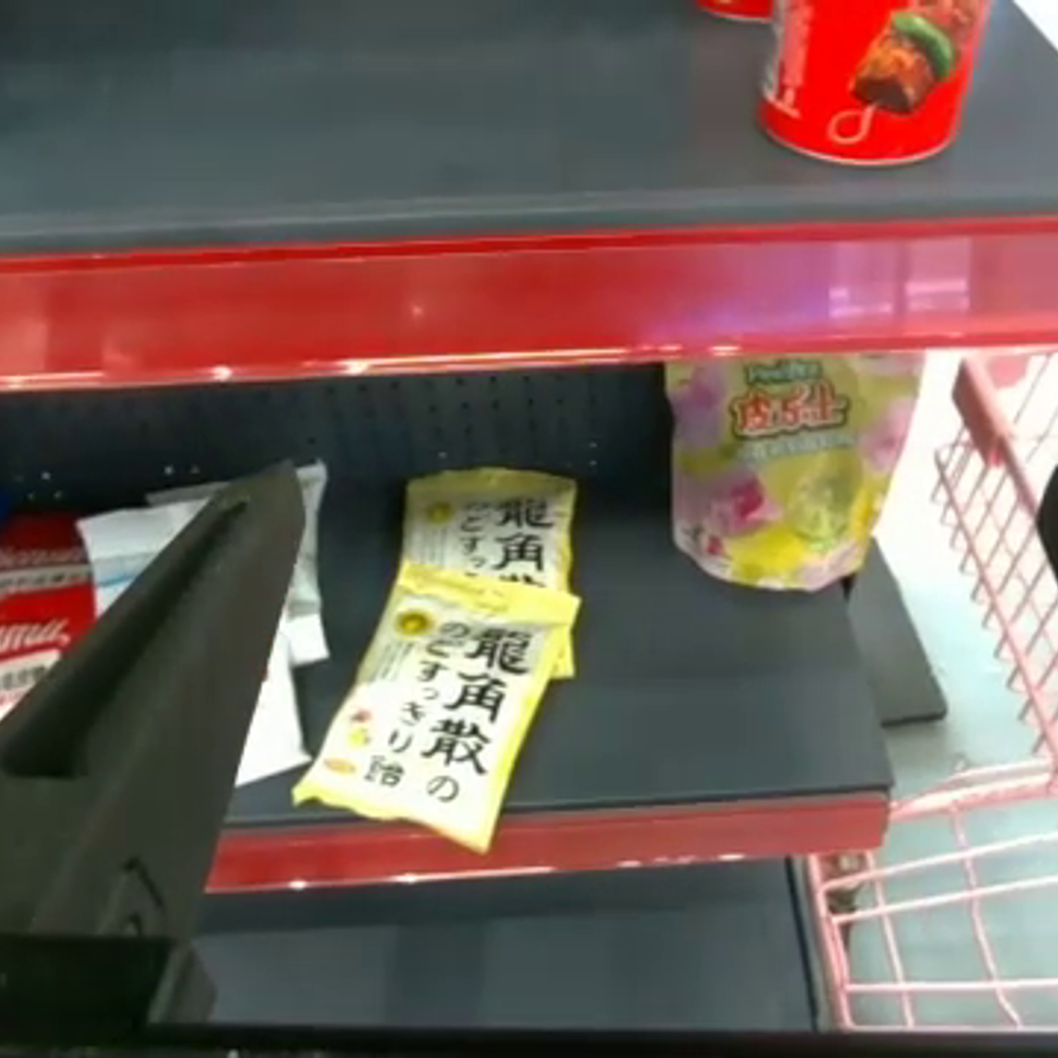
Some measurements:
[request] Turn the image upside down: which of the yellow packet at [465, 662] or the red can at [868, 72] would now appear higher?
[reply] The yellow packet.
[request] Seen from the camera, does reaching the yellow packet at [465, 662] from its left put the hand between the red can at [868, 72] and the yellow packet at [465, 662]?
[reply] No.
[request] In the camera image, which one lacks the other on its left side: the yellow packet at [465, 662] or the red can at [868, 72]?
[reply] The yellow packet.
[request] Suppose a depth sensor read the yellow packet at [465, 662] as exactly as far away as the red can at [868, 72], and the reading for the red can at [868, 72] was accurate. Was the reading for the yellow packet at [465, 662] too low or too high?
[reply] Too low.
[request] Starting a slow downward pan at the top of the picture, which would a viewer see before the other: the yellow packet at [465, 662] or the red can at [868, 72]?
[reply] The red can.
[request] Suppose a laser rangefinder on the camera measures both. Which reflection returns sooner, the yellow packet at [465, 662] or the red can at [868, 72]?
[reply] The red can.
